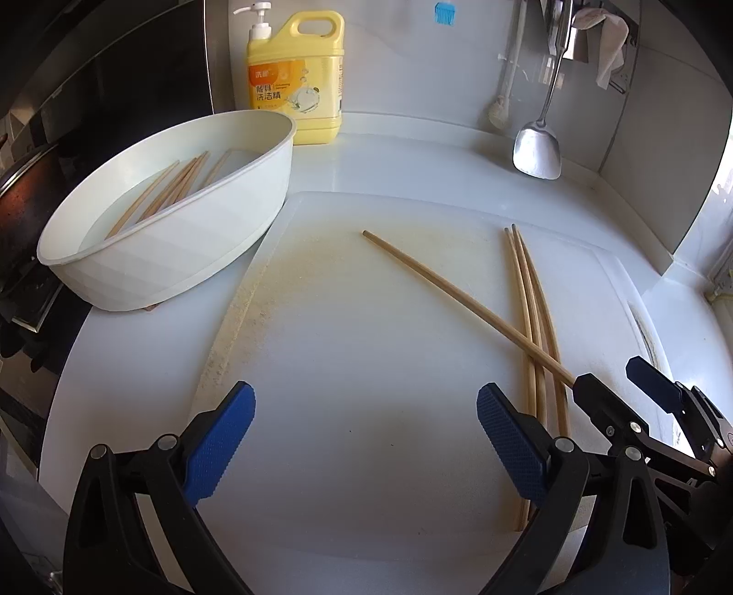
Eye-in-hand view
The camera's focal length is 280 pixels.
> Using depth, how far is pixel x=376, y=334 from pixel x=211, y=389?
It's about 3.9 inches.
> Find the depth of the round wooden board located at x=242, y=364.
I can't tell, because I don't see any round wooden board.
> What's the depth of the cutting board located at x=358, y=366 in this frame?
I'd say 5.7 inches.
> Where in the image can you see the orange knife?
I don't see the orange knife anywhere in the frame.
